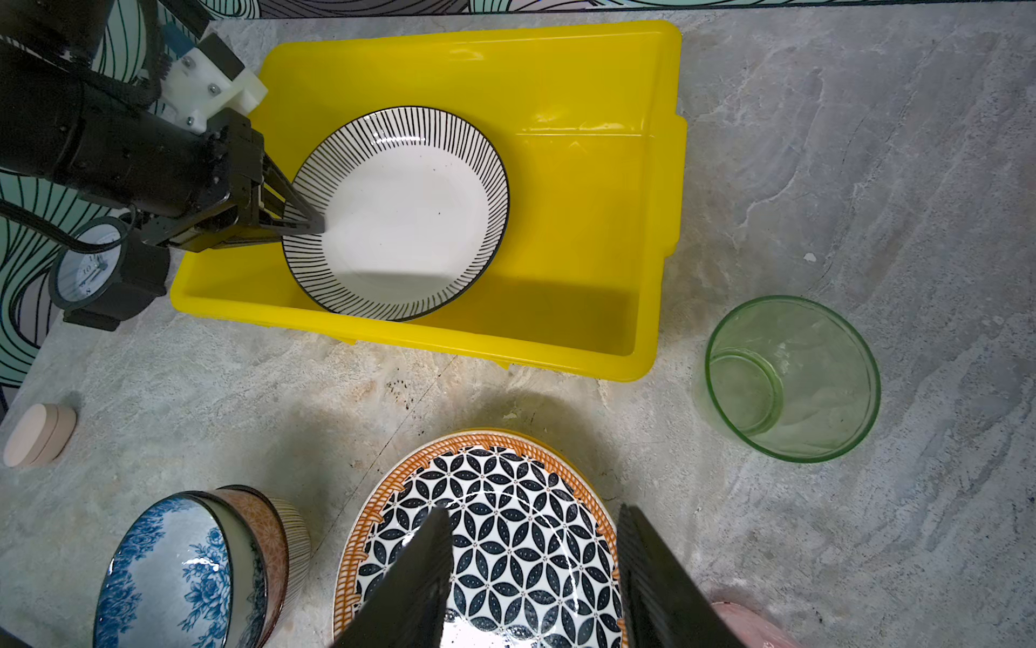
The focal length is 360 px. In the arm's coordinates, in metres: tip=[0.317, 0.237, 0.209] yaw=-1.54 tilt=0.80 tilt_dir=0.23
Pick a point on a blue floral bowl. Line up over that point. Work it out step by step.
Blue floral bowl: at (178, 597)
Going straight down, the gripper lands at: (575, 476)
Error right in the image ≈ -0.288 m
Error up in the image ≈ -0.077 m
Image right, in the arm's axes = (cos(yaw), sin(yaw)) = (cos(-1.54), sin(-1.54)) = (0.031, -1.000)
Image up, in the arm's axes = (-sin(yaw), cos(yaw)) = (1.000, 0.031)
Move = error right × image right + error up × image up = -0.288 × (0.031, -1.000) + (-0.077) × (1.000, 0.031) = (-0.086, 0.286) m
Goal = tip + move = (0.317, 0.237) + (-0.086, 0.286) = (0.231, 0.523) m
Length of the move = √((-0.086)² + 0.286²) = 0.299 m
Lined up before the move (within 0.02 m)? 0.299 ≥ 0.02, so no
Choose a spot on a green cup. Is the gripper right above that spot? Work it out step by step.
Green cup: at (785, 385)
Going straight down, the gripper lands at: (575, 476)
Error right in the image ≈ 0.150 m
Error up in the image ≈ 0.055 m
Image right, in the arm's axes = (cos(yaw), sin(yaw)) = (cos(-1.54), sin(-1.54)) = (0.031, -1.000)
Image up, in the arm's axes = (-sin(yaw), cos(yaw)) = (1.000, 0.031)
Move = error right × image right + error up × image up = 0.150 × (0.031, -1.000) + 0.055 × (1.000, 0.031) = (0.060, -0.148) m
Goal = tip + move = (0.317, 0.237) + (0.060, -0.148) = (0.377, 0.089) m
Length of the move = √(0.060² + (-0.148)²) = 0.160 m
Lined up (within 0.02 m)? 0.160 ≥ 0.02, so no
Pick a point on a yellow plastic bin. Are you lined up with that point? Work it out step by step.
Yellow plastic bin: at (566, 95)
Going straight down, the gripper lands at: (575, 476)
Error right in the image ≈ 0.006 m, after correcting for the viewing angle (in raw pixels, the point is left of the landing spot)
Error up in the image ≈ 0.294 m
Image right, in the arm's axes = (cos(yaw), sin(yaw)) = (cos(-1.54), sin(-1.54)) = (0.031, -1.000)
Image up, in the arm's axes = (-sin(yaw), cos(yaw)) = (1.000, 0.031)
Move = error right × image right + error up × image up = 0.006 × (0.031, -1.000) + 0.294 × (1.000, 0.031) = (0.294, 0.003) m
Goal = tip + move = (0.317, 0.237) + (0.294, 0.003) = (0.611, 0.240) m
Length of the move = √(0.294² + 0.003²) = 0.294 m
Lined up (within 0.02 m)? 0.294 ≥ 0.02, so no
